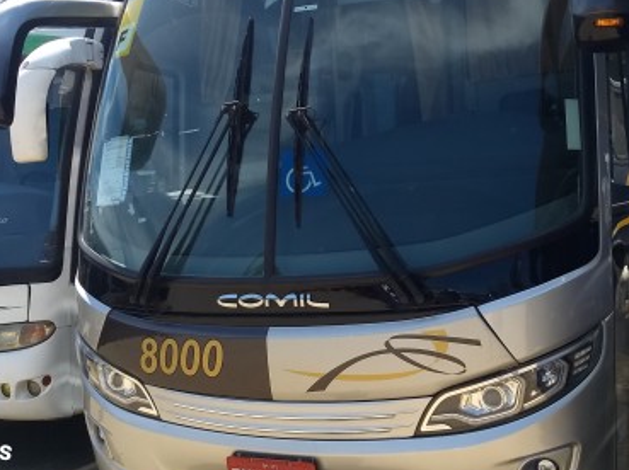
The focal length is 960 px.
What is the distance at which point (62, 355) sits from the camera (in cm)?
571

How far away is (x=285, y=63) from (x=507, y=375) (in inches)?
59.9

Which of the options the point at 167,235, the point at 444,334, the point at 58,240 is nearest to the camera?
the point at 444,334

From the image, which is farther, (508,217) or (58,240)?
(58,240)

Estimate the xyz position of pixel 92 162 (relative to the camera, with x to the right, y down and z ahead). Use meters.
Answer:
(-1.04, -0.34, 4.54)

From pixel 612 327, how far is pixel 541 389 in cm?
45

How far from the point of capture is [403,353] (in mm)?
3391

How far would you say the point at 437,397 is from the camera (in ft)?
11.1

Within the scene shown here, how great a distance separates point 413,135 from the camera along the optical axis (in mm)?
3680

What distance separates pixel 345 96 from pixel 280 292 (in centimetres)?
83

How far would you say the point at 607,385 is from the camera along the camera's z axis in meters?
3.54

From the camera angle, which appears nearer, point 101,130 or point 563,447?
point 563,447

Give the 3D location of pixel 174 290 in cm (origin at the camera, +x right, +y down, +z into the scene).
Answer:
(-56, 22, 386)

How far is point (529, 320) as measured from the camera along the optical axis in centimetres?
330

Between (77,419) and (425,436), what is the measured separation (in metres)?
4.47

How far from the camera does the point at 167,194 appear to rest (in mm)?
4092

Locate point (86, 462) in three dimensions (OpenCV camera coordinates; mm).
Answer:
(-1458, 1452, 6248)

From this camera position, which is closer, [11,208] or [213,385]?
[213,385]

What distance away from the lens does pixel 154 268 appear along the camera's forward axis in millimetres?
3922

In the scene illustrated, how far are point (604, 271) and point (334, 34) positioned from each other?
4.66 ft

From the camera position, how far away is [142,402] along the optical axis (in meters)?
3.98

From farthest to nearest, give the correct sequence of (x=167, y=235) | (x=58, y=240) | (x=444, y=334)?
(x=58, y=240) → (x=167, y=235) → (x=444, y=334)

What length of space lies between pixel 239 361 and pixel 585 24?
175cm
